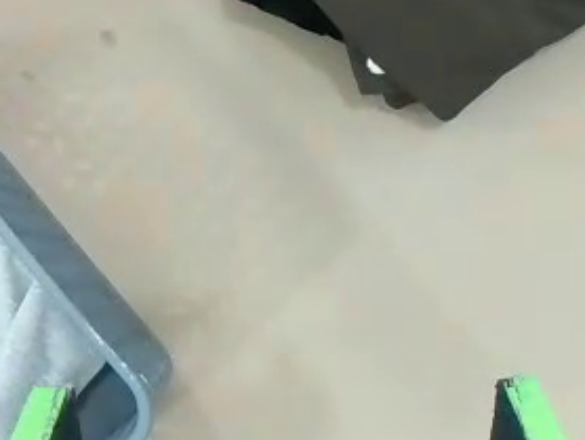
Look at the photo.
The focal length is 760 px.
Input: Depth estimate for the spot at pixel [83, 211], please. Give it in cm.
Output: 45.0 centimetres or so.
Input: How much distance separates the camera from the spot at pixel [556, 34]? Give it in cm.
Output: Roughly 39.9 centimetres from the viewpoint.
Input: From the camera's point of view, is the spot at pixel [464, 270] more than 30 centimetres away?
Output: Yes.
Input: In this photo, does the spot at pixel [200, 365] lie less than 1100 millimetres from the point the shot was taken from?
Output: Yes.
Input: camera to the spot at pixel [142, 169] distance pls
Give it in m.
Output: It's 0.450 metres away.
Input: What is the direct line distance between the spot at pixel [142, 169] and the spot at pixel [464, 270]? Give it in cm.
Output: Close to 20.2 centimetres.
